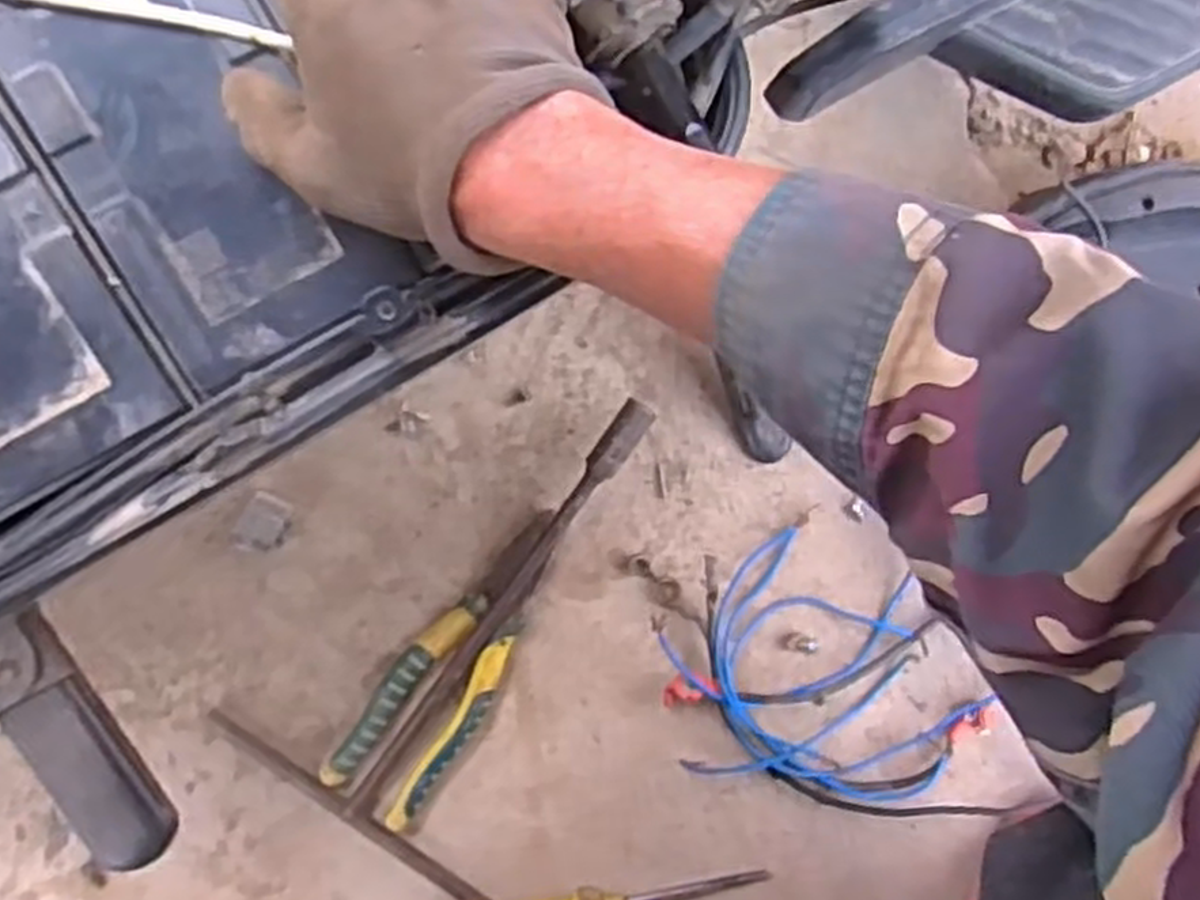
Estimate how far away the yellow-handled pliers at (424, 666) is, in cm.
62.3
